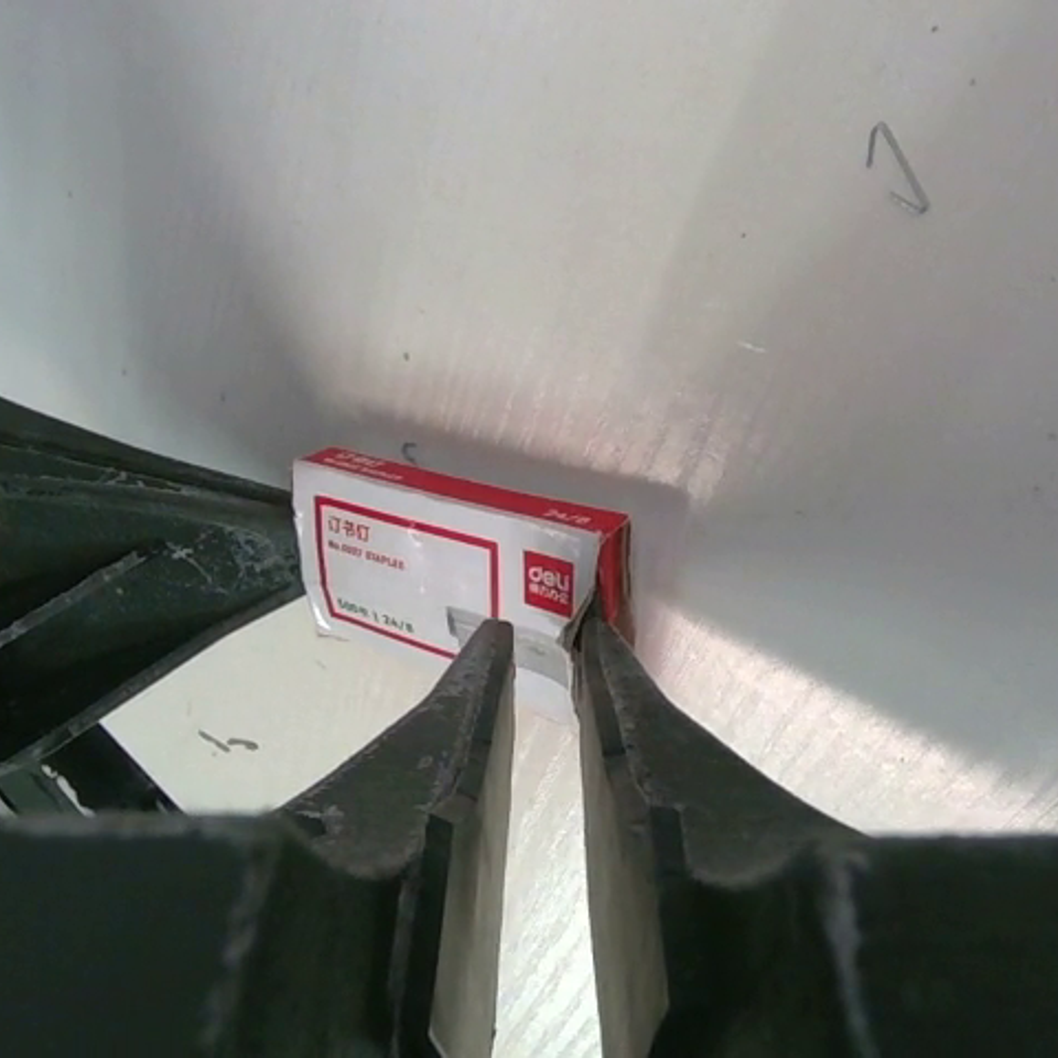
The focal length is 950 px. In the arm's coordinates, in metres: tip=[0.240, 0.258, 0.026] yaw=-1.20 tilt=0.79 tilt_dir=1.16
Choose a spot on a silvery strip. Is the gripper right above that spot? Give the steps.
Silvery strip: pixel (536, 642)
Spot straight below the gripper: (614, 594)
Gap right in the picture ≈ -0.008 m
Gap up in the picture ≈ -0.007 m
Picture right, in the arm's axes = (cos(yaw), sin(yaw)) = (cos(-1.20), sin(-1.20)) = (0.362, -0.932)
Picture up, in the arm's axes = (-sin(yaw), cos(yaw)) = (0.932, 0.362)
Move = gap right · picture right + gap up · picture up = -0.008 · (0.362, -0.932) + (-0.007) · (0.932, 0.362) = (-0.009, 0.005) m
New position = tip + move = (0.240, 0.258) + (-0.009, 0.005) = (0.231, 0.263) m
Length of the move = √((-0.009)² + 0.005²) = 0.010 m
Lined up (within 0.02 m)? 0.010 < 0.02, so yes
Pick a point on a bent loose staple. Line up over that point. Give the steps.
Bent loose staple: pixel (900, 166)
Spot straight below the gripper: (614, 594)
Gap right in the picture ≈ 0.040 m
Gap up in the picture ≈ 0.069 m
Picture right, in the arm's axes = (cos(yaw), sin(yaw)) = (cos(-1.20), sin(-1.20)) = (0.362, -0.932)
Picture up, in the arm's axes = (-sin(yaw), cos(yaw)) = (0.932, 0.362)
Move = gap right · picture right + gap up · picture up = 0.040 · (0.362, -0.932) + 0.069 · (0.932, 0.362) = (0.079, -0.012) m
New position = tip + move = (0.240, 0.258) + (0.079, -0.012) = (0.319, 0.246) m
Length of the move = √(0.079² + (-0.012)²) = 0.080 m
Already lined up (within 0.02 m)? 0.080 ≥ 0.02, so no
